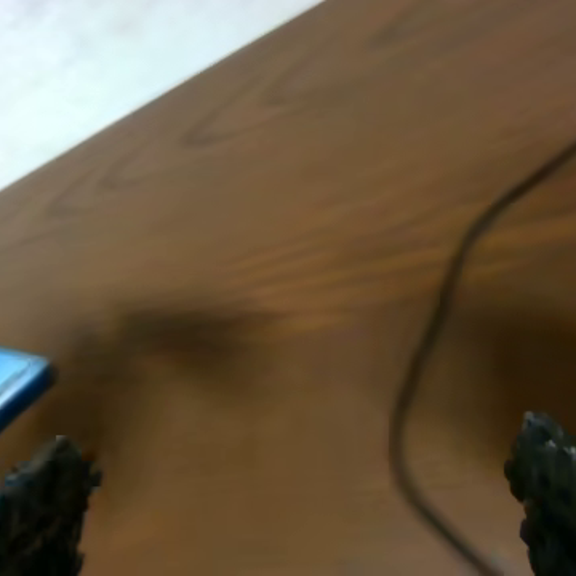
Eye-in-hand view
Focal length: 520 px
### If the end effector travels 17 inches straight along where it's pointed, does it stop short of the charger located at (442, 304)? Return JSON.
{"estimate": false}

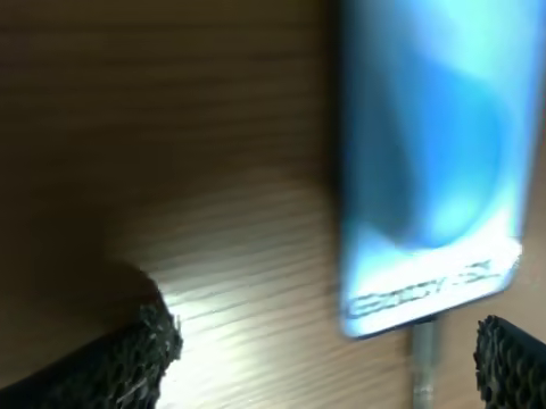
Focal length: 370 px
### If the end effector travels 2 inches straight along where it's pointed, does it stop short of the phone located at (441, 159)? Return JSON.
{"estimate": false}

